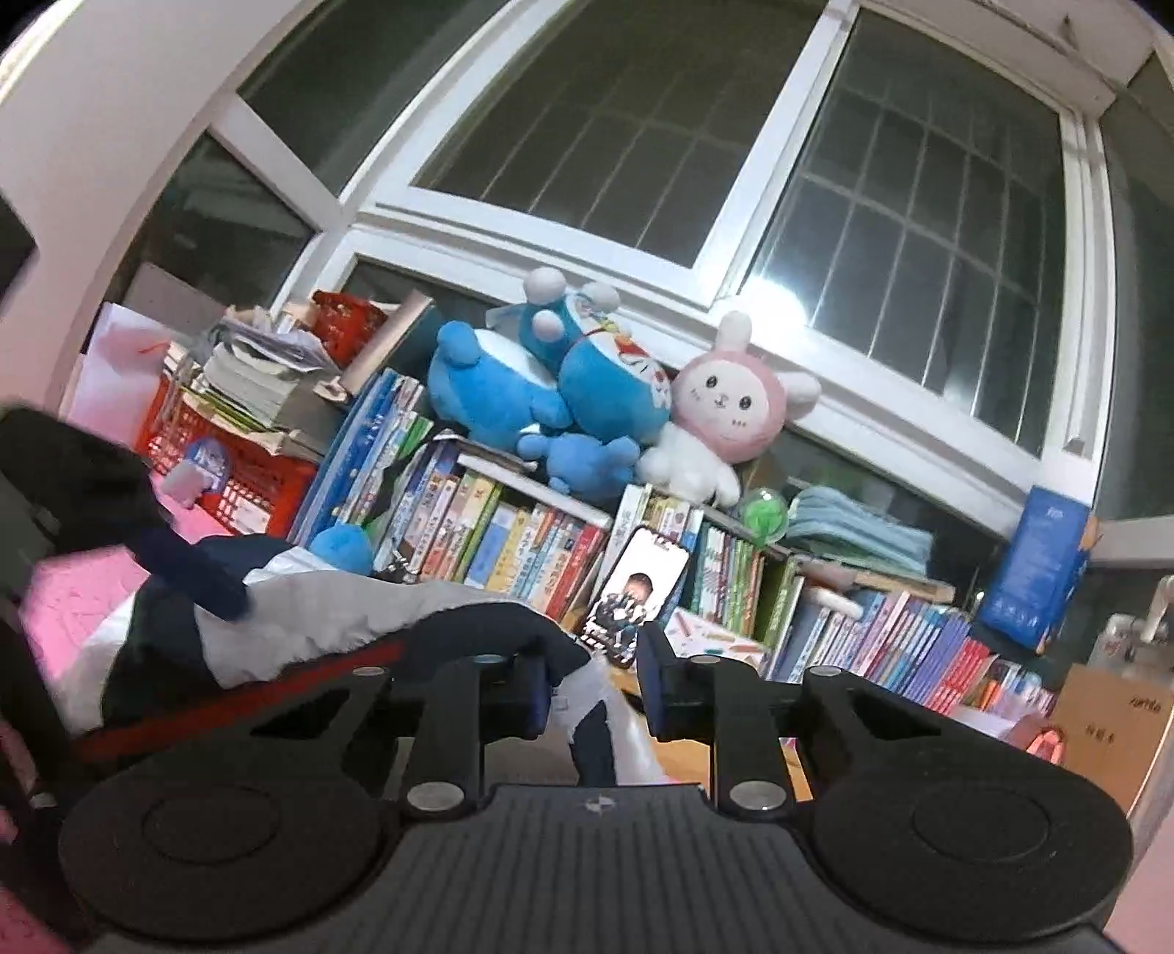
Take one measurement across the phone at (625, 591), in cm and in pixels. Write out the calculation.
Actual span ≈ 7.1 cm
Edge pixels: (606, 581), (660, 611)
Apparent span = sqrt((660 - 606)^2 + (611 - 581)^2) = 62 px
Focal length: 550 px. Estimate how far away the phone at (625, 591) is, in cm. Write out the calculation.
Depth = focal length * actual span / apparent span = 550 * 7.1 / 62 = 63.0 cm
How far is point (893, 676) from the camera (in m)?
0.58
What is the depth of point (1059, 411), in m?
0.69
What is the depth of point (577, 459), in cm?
64.3
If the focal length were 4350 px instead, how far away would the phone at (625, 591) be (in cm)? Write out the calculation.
Depth = focal length * actual span / apparent span = 4350 * 7.1 / 62 = 498.1 cm
